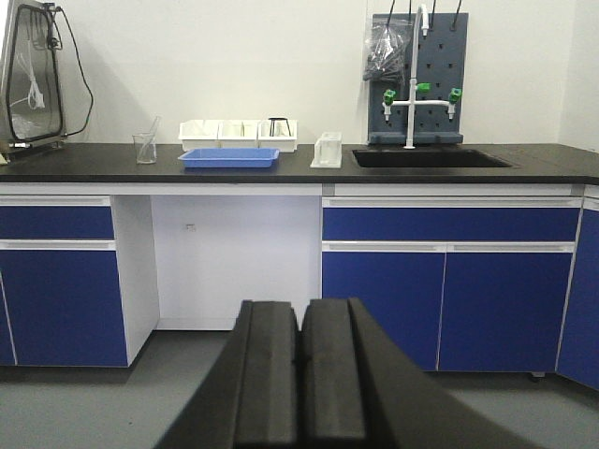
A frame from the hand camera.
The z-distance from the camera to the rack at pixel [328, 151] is 153 centimeters.
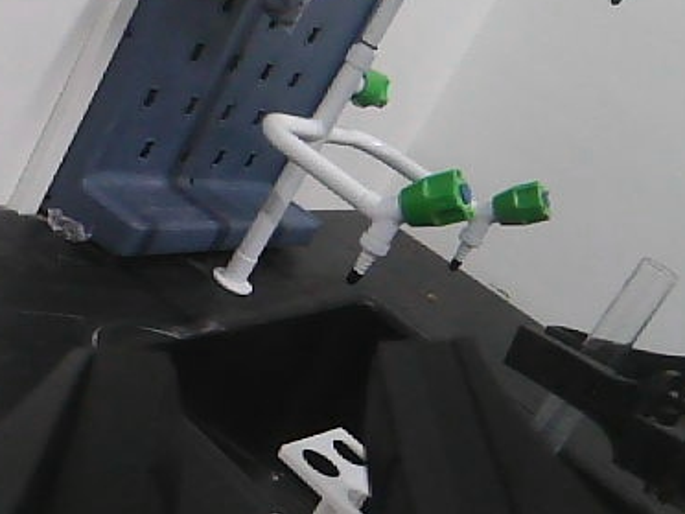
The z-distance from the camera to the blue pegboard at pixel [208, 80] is 90 centimeters.
